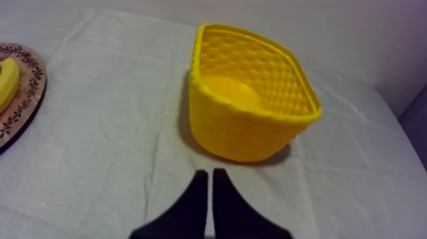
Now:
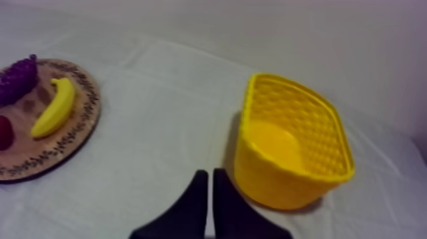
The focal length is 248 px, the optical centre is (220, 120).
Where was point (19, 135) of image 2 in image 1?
out of view
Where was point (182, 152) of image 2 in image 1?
[134, 114]
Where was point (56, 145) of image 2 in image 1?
[2, 127]
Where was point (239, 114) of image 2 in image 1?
[190, 69]
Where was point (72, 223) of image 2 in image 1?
[25, 207]
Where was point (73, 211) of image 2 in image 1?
[25, 194]
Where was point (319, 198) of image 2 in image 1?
[287, 146]
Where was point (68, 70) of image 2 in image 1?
[12, 51]
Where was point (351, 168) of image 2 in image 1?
[317, 109]
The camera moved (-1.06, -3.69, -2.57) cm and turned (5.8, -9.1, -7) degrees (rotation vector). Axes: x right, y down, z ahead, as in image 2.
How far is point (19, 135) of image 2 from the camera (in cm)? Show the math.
In image 1: out of view, so can't triangulate
Depth by eye ≈ 30.8 cm
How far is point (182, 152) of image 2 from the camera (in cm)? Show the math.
In image 1: (134, 114)
Lens distortion: too large to triangulate
Depth by eye ≈ 40.3 cm
